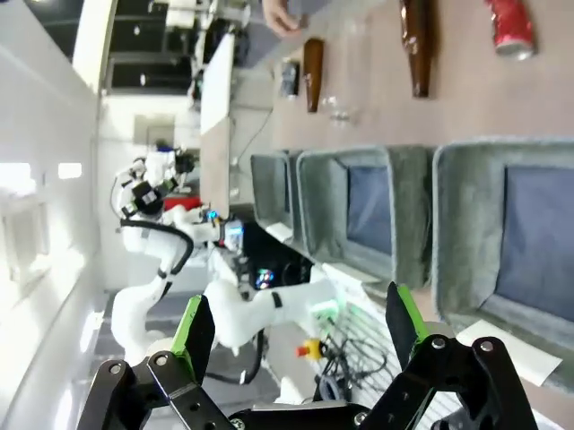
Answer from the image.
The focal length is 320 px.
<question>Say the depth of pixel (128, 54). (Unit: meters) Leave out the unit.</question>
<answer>4.443</answer>
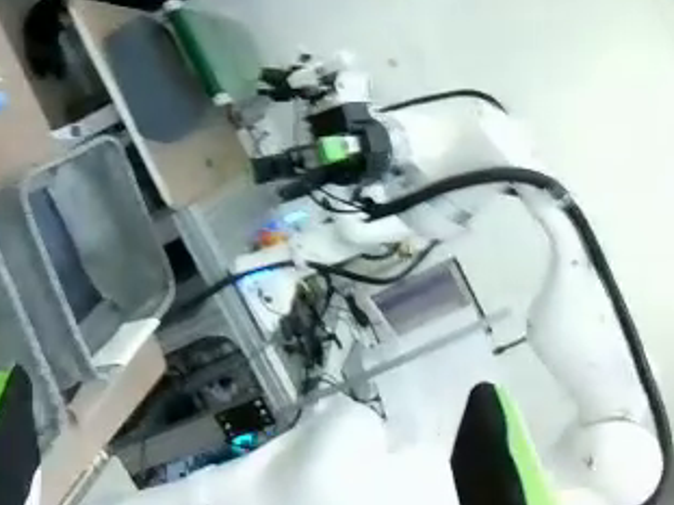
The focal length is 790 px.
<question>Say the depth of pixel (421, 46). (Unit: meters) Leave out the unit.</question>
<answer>3.227</answer>
